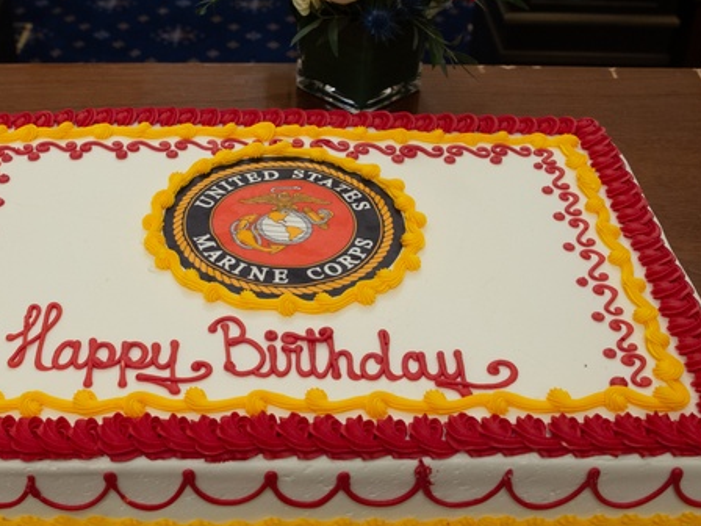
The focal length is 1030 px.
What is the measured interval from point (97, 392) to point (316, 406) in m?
0.20

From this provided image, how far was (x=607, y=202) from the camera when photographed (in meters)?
1.26

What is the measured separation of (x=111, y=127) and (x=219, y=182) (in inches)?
7.8

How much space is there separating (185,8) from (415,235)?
3.02 m

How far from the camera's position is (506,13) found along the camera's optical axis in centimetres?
261

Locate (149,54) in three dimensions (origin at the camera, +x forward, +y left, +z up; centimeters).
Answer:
(362, 72, 74)

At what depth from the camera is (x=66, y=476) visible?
2.93 feet

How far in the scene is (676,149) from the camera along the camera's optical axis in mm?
1573

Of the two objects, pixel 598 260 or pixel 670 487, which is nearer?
pixel 670 487

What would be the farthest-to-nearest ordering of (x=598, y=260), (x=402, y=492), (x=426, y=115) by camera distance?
1. (x=426, y=115)
2. (x=598, y=260)
3. (x=402, y=492)

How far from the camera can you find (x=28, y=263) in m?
1.07

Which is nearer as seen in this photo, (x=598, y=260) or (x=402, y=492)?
(x=402, y=492)

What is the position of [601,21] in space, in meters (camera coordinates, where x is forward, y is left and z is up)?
(2.64, -0.62, 0.60)

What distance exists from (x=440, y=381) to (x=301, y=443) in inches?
5.9

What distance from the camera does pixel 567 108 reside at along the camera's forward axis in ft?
5.45

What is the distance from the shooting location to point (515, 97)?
1.69 metres

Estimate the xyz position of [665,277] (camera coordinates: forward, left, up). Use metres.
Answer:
(1.12, -0.33, -0.02)

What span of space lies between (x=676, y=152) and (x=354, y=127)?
515 millimetres

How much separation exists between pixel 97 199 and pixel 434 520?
1.75ft

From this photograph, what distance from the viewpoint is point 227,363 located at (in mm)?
963

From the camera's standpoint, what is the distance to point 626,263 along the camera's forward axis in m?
1.14

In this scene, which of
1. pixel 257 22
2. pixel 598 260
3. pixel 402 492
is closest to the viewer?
pixel 402 492

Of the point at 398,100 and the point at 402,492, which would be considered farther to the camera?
the point at 398,100
